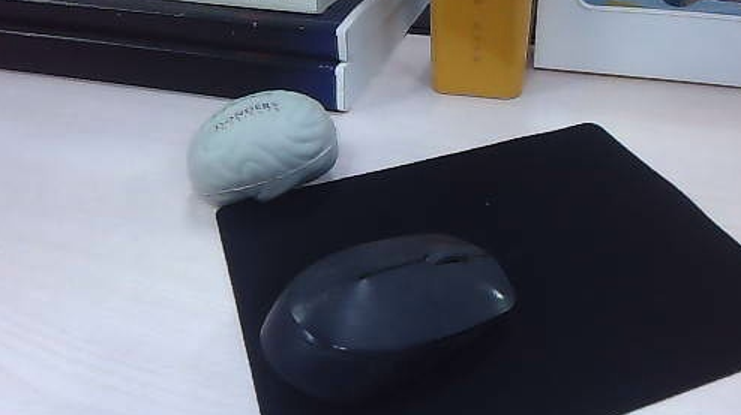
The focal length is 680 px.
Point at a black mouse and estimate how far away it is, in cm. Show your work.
Position in the image: (374, 313)
Edge pixels: (271, 363), (492, 258)
Span in the image = √((492 − 271)² + (363 − 258)²) = 245 px
True span ≈ 9.6 cm
Distance from the camera = focal length × true span ÷ span in the image = 680 × 9.6 ÷ 245 = 26.6 cm
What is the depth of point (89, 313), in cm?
28.8
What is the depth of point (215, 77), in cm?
43.4
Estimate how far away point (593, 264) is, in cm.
30.8
